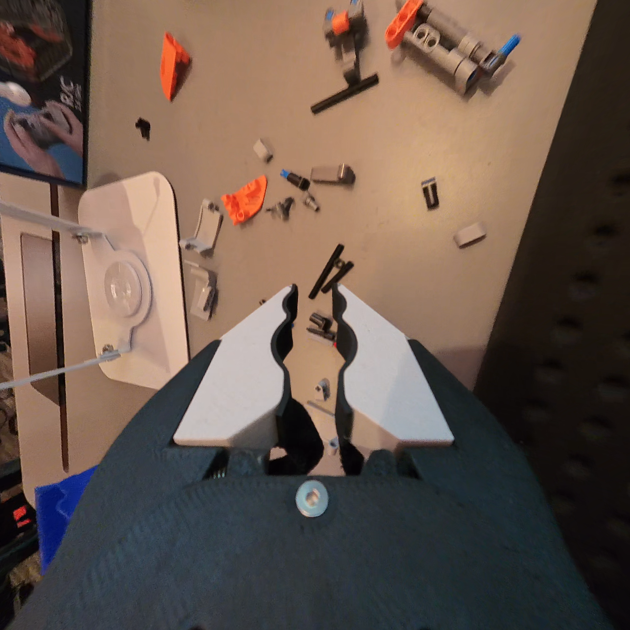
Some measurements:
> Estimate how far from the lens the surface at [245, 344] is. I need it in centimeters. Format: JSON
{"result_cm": 9.2}
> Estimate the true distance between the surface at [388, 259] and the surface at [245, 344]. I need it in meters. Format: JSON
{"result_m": 0.124}
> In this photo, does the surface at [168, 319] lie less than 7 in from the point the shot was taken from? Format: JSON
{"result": false}
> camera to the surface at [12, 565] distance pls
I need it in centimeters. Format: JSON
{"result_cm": 64.2}
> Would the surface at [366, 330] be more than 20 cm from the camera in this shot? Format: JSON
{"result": false}
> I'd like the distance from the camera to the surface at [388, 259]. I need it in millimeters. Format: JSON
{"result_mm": 180}
